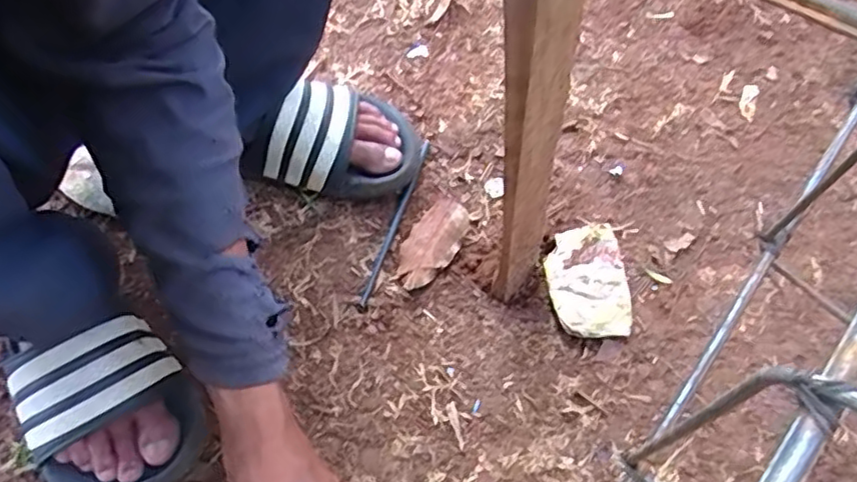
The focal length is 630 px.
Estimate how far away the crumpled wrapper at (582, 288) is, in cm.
55.3
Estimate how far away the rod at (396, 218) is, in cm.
59.1
